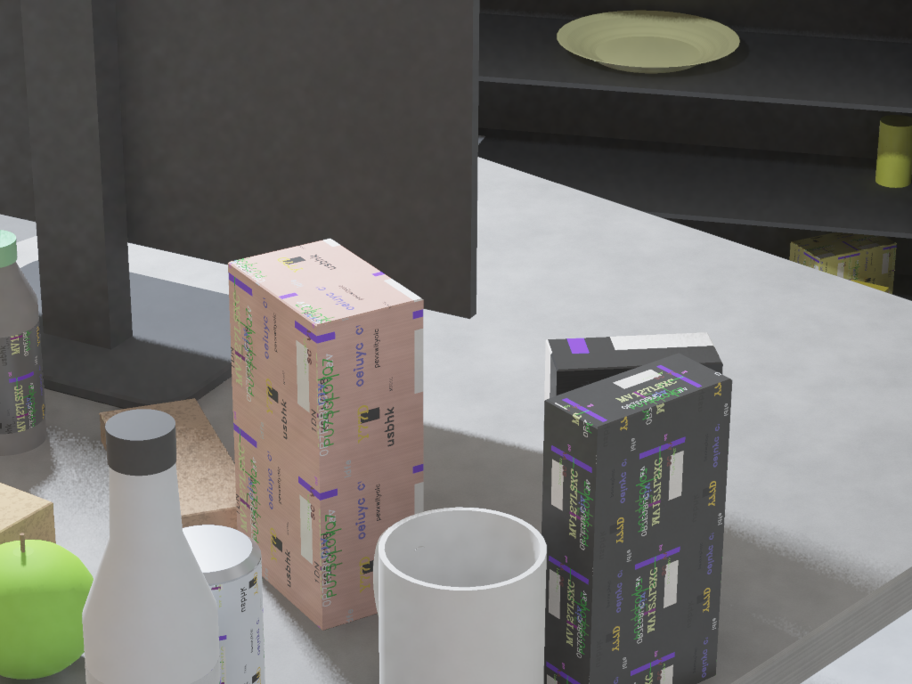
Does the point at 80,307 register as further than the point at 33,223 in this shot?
No

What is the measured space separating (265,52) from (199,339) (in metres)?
0.23

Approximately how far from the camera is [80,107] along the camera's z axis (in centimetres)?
161.8

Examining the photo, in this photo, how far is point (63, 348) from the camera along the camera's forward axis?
168.4 centimetres

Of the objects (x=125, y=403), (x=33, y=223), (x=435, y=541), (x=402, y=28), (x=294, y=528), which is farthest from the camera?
(x=33, y=223)

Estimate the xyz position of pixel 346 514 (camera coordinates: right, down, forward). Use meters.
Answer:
(-0.059, 0.092, 1.360)

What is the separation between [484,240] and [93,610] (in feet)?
2.66

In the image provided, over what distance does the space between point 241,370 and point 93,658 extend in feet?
0.99

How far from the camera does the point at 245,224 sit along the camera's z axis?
5.330 feet

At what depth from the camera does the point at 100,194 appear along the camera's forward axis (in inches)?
64.48

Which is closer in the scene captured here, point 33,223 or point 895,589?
point 895,589

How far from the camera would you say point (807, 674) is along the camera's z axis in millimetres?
1390

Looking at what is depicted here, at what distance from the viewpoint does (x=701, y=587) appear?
4.295 ft

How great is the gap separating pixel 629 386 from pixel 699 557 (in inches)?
4.09

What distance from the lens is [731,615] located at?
1398 mm

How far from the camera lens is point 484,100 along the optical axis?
3393 mm

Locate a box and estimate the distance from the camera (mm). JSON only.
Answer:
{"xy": [636, 525], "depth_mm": 1261}

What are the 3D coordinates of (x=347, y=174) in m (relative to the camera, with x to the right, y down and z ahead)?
(-0.067, -0.104, 1.572)
